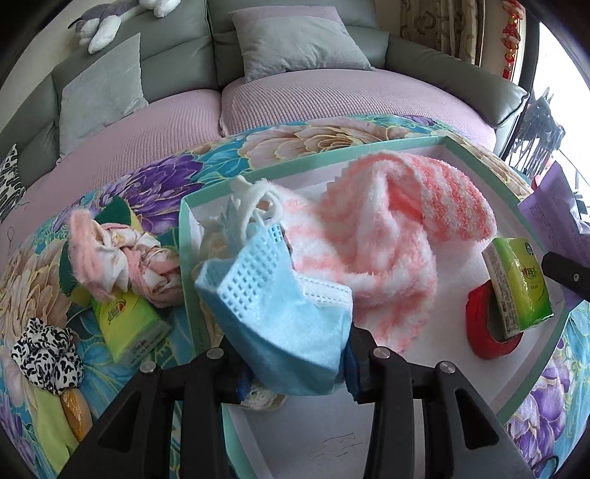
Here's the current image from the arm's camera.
Of the two, the surface at column 209, row 364 and the surface at column 306, row 408, the one nearest the camera is the surface at column 209, row 364.
The distance between the camera and the surface at column 394, row 269 comes out to 11.0 centimeters.
The depth at the surface at column 395, row 373 is 6.5 centimeters.
Of the surface at column 319, row 291 and the surface at column 240, row 122, the more distant from the viewpoint is the surface at column 240, row 122.
The surface at column 309, row 426 has a depth from the camera of 9.4 centimeters.
From the surface at column 395, row 373 to the surface at column 309, row 426 it is 6.4 centimeters.
The actual distance between the surface at column 394, row 269 and the surface at column 209, row 364 is close to 9.7 centimeters.
Taking depth into account, the surface at column 240, row 122 and the surface at column 319, row 291 are 37.9 centimeters apart.
